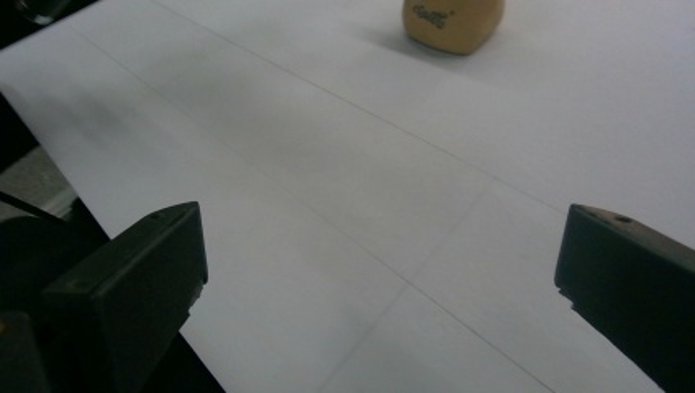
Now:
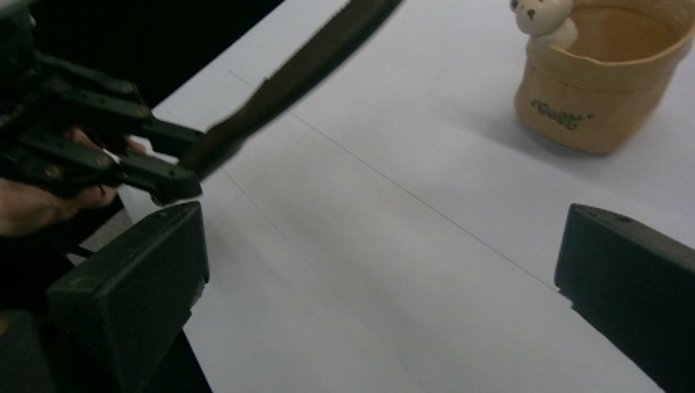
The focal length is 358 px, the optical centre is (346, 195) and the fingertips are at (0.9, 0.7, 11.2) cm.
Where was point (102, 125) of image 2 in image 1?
out of view
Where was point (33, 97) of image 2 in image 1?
out of view
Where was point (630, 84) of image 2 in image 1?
out of view
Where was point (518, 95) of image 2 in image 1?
[404, 7]
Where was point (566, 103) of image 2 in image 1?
[435, 3]
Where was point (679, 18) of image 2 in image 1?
out of view
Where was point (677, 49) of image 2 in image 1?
out of view
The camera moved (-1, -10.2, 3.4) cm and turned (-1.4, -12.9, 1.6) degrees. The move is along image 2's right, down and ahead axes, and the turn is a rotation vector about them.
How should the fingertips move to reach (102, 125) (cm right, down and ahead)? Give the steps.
In image 1: out of view, so can't triangulate
Depth ≈ 20.8 cm
Right of the camera ≈ -14.4 cm
Down from the camera ≈ -4.2 cm
From the fingertips = (right, down, depth) − fingertips = (-14.4, -4.2, 20.8) − (0.9, 0.7, 11.2) = (-15.3, -4.9, 9.6) cm
Is that point where the fingertips would close? no
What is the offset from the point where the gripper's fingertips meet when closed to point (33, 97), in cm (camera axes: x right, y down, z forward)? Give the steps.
In image 1: out of view, so can't triangulate
Depth ≈ 19.0 cm
Right of the camera ≈ -16.8 cm
Down from the camera ≈ -5.3 cm
From the fingertips = (right, down, depth) − fingertips = (-16.8, -5.3, 19.0) − (0.9, 0.7, 11.2) = (-17.7, -6.0, 7.8) cm
Is that point where the fingertips would close? no
